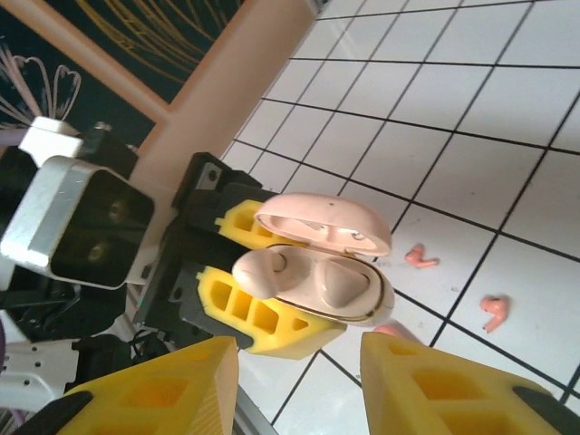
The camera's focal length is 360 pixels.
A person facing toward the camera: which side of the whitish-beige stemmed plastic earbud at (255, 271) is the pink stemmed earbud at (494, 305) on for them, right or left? left
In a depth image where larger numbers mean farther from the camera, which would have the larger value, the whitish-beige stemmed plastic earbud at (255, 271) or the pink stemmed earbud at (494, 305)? the pink stemmed earbud
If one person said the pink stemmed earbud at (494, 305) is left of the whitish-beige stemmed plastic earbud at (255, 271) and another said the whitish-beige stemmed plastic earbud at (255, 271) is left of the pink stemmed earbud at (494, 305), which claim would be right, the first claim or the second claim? the second claim
